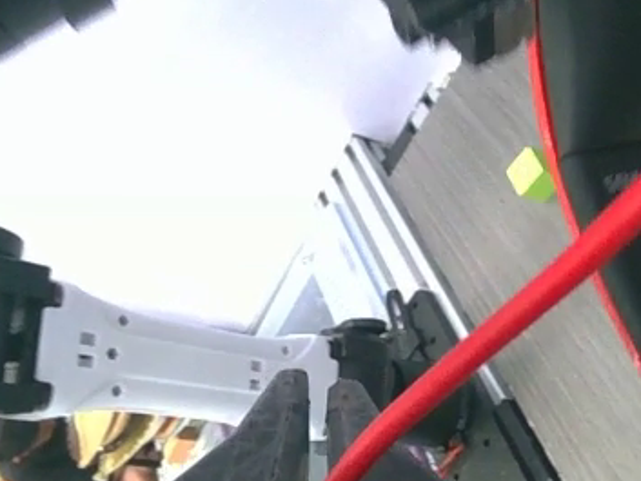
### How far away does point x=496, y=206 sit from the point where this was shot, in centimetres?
59.6cm

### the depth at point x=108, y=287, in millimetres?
833mm

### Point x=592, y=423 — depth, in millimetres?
479mm

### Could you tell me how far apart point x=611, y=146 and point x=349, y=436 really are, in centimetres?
8.0cm

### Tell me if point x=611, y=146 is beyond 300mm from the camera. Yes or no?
no

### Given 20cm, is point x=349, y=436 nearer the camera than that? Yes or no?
yes

